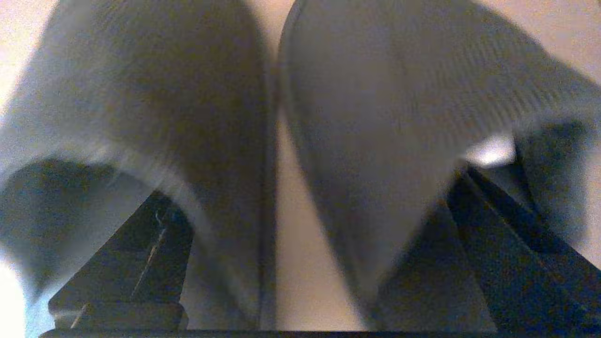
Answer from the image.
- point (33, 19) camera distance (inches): 6.2
